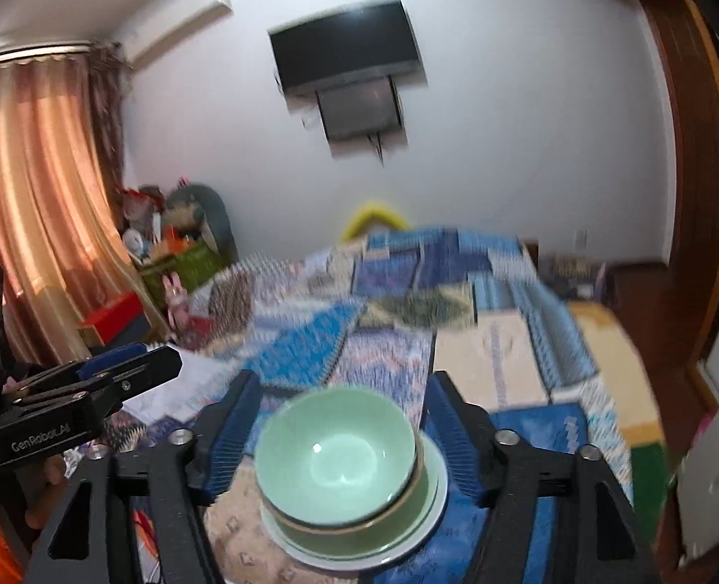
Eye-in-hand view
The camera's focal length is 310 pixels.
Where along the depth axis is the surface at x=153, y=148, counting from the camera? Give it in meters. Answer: 1.62
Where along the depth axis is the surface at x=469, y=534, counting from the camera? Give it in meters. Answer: 0.20
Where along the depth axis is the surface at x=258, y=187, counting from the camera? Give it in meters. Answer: 1.69
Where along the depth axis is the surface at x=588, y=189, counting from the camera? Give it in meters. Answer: 1.36
